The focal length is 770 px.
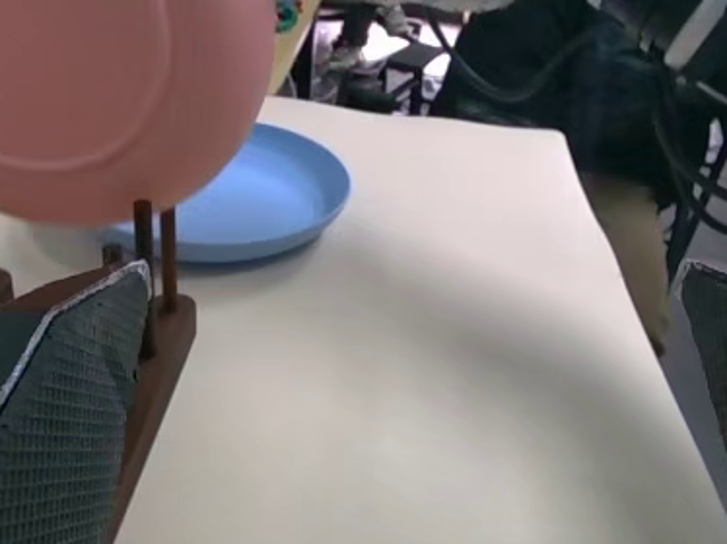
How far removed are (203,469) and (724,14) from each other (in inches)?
12.05

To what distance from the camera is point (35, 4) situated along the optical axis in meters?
0.280

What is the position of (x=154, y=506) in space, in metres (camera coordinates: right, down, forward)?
(-0.081, 0.091, 0.298)

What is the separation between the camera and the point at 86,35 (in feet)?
0.935

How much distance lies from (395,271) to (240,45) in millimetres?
206

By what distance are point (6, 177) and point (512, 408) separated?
25.3 cm

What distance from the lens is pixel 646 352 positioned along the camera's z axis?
426mm

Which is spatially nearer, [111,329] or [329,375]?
[111,329]

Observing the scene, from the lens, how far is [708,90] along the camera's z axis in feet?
1.207

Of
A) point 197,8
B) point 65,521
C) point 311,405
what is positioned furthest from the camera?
point 311,405

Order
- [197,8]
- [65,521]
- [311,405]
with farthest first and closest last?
[311,405]
[197,8]
[65,521]

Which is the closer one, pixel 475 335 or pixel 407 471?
pixel 407 471

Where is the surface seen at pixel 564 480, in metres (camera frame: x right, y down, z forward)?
(0.087, 0.090, 0.339)

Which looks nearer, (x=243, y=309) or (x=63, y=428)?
(x=63, y=428)

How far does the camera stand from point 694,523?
32.6 cm

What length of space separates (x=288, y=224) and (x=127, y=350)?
40.8 centimetres

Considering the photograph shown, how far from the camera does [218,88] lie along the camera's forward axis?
301 mm

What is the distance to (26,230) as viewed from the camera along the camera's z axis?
1.491ft

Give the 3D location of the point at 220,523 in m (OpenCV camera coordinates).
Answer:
(-0.055, 0.096, 0.295)

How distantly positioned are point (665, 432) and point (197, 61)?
0.275 meters

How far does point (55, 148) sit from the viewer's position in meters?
0.310

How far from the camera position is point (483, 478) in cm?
33.4

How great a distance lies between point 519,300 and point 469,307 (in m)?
0.035
